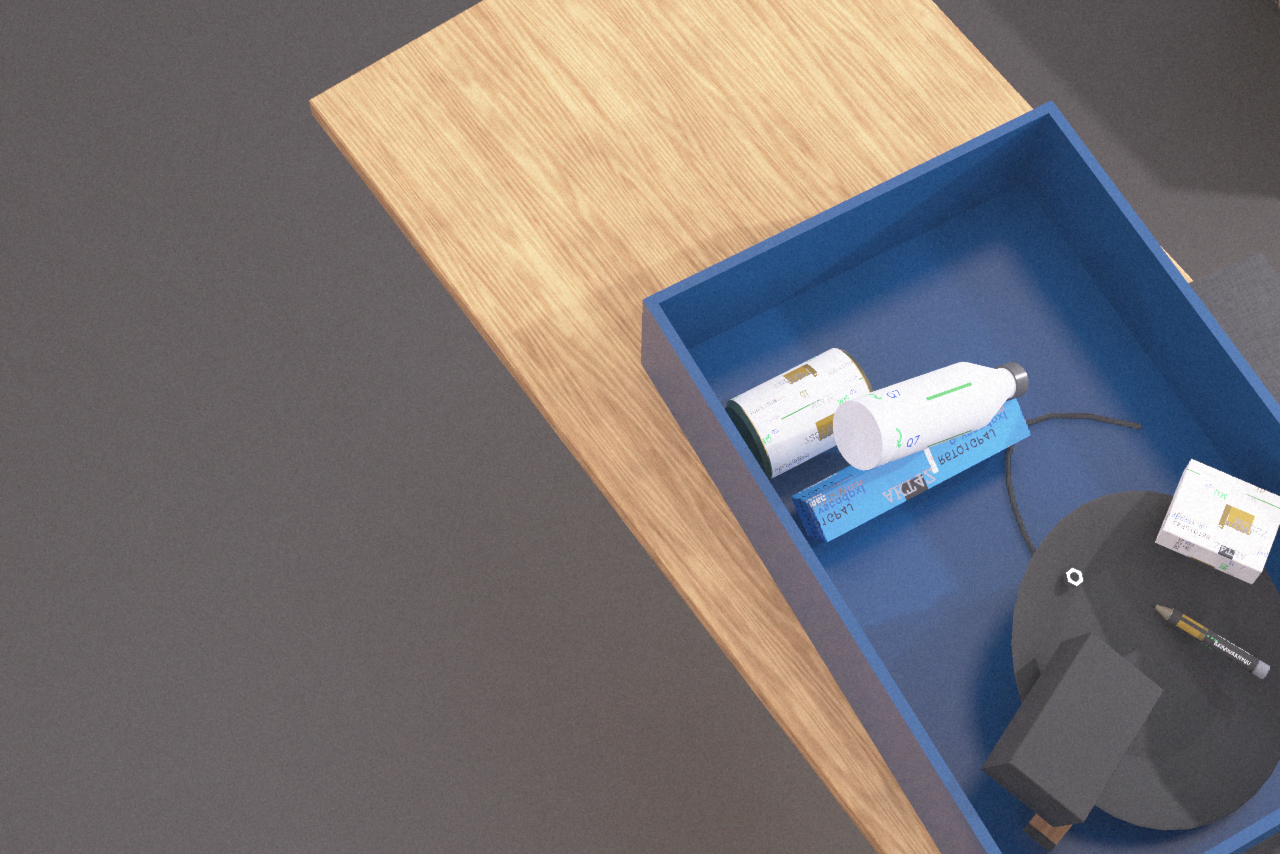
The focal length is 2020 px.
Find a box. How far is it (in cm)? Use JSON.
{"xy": [1221, 521], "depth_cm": 159.4}
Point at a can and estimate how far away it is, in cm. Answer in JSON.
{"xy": [797, 410], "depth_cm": 165.4}
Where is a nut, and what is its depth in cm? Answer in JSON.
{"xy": [1076, 575], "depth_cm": 159.3}
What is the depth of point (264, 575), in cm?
254.1
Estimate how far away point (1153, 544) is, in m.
1.633
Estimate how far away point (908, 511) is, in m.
1.698
